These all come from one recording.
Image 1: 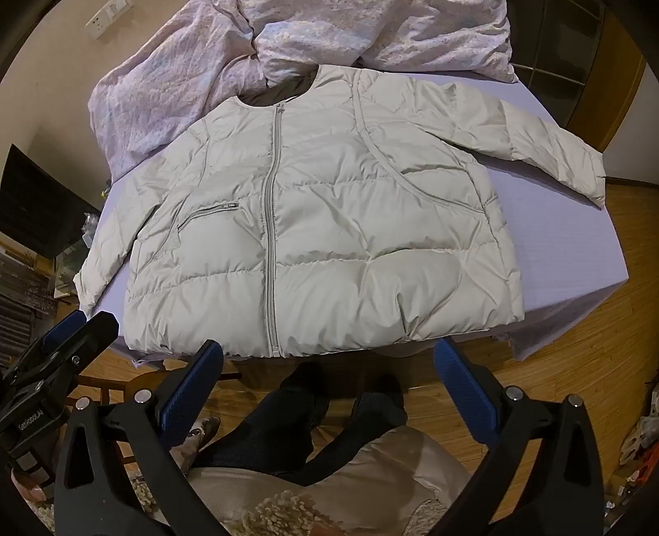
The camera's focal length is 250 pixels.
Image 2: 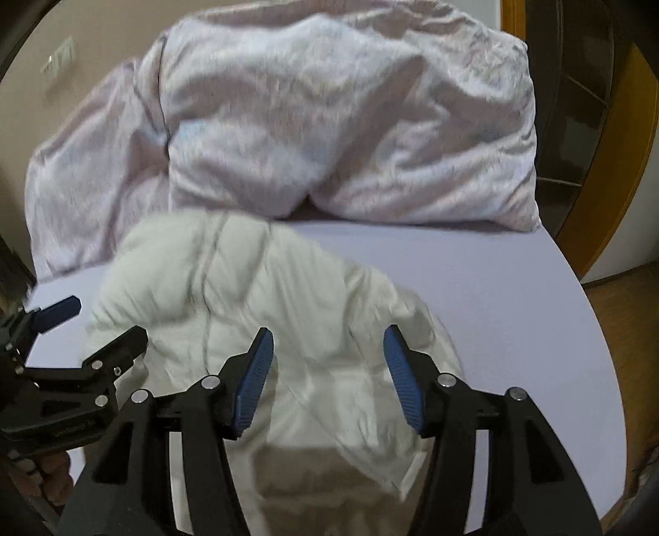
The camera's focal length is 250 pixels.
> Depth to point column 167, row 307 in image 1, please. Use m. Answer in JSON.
{"value_m": 0.285}
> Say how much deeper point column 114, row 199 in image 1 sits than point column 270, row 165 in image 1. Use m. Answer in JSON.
{"value_m": 0.177}
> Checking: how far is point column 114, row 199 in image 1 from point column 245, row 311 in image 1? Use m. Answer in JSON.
{"value_m": 0.640}
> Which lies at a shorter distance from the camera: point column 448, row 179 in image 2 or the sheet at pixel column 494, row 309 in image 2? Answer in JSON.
{"value": "sheet at pixel column 494, row 309 in image 2"}
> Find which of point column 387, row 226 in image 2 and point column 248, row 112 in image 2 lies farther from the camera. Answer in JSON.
{"value": "point column 387, row 226 in image 2"}
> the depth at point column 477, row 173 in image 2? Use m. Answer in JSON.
{"value_m": 0.275}
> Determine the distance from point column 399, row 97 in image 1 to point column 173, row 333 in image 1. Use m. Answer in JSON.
{"value_m": 0.498}
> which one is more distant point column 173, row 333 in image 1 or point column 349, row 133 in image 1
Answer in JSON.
{"value": "point column 349, row 133 in image 1"}
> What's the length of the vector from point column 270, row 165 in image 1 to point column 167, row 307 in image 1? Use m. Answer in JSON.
{"value_m": 0.248}
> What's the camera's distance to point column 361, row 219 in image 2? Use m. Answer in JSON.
{"value_m": 0.334}
